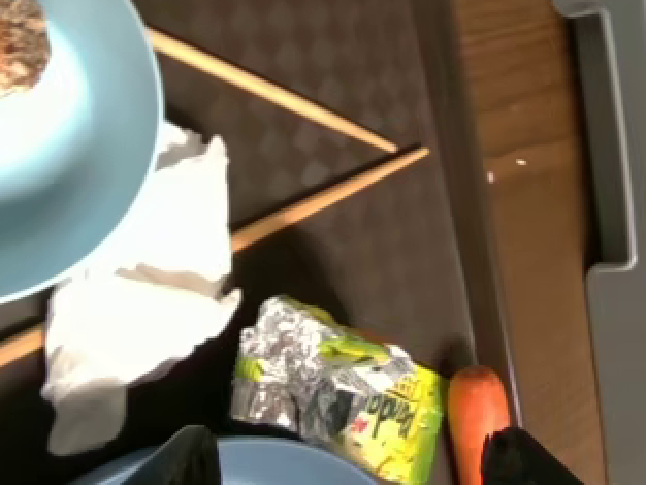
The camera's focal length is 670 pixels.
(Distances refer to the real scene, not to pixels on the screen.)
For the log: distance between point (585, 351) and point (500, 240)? about 106 mm
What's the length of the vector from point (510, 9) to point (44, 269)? about 284 mm
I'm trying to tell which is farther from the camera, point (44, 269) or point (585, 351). point (585, 351)
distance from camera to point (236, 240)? about 282 mm
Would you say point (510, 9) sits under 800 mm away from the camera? yes
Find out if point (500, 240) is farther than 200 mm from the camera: yes
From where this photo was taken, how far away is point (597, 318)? about 408 mm
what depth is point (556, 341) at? about 398 mm
